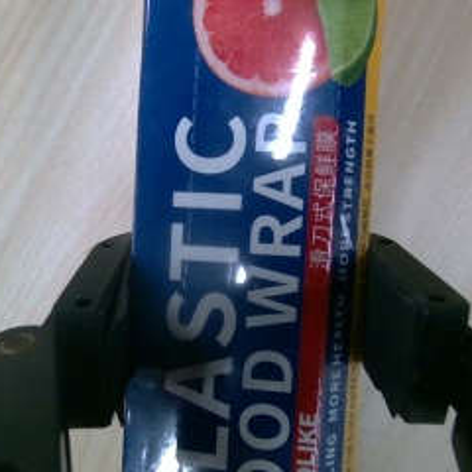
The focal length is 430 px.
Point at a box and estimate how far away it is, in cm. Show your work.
Pixel: (260, 83)
Edge pixels: (134, 229), (366, 242)
Apparent size = sqrt((366 - 134)^2 + (242 - 229)^2) = 232 px
True size ≈ 4.2 cm
Depth = focal length * true size / apparent size = 430 * 4.2 / 232 = 7.8 cm
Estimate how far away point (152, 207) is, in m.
0.075
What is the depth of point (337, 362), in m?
0.077
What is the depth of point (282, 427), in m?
0.077
